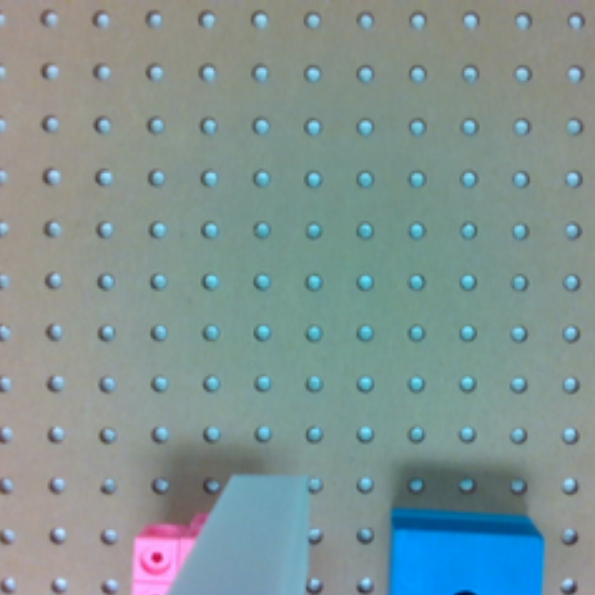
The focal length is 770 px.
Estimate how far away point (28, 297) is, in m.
0.371
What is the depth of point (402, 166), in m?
0.369
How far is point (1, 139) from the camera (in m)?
0.369
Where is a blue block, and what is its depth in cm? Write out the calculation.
Pixel: (450, 558)
Opposite edges: (392, 556), (543, 556)
Size in pixels = 543 - 392 = 151 px
True size ≈ 6.7 cm
Depth = focal length · true size / size in pixels = 770 · 6.7 / 151 = 34.2 cm
